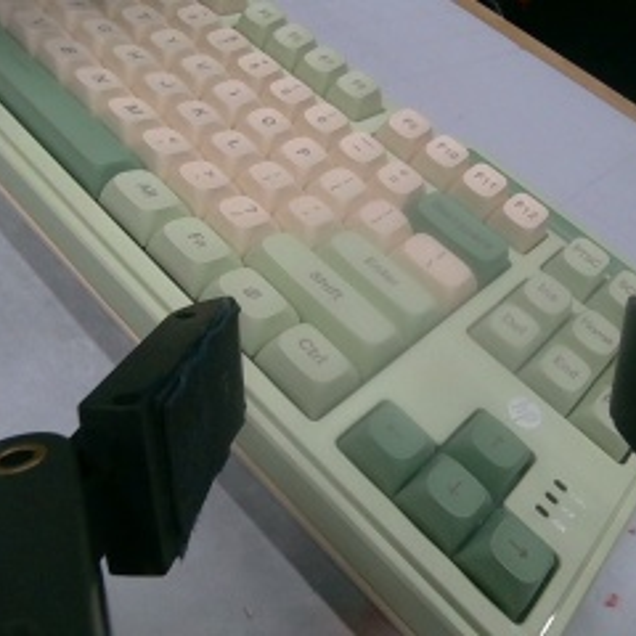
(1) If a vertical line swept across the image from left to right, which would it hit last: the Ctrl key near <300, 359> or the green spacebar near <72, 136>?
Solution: The Ctrl key
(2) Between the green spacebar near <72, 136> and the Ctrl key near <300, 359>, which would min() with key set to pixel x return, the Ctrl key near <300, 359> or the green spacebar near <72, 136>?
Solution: The green spacebar
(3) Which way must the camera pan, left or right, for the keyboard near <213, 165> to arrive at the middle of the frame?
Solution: Left
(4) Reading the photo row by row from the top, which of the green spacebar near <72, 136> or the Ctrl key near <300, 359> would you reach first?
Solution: The green spacebar
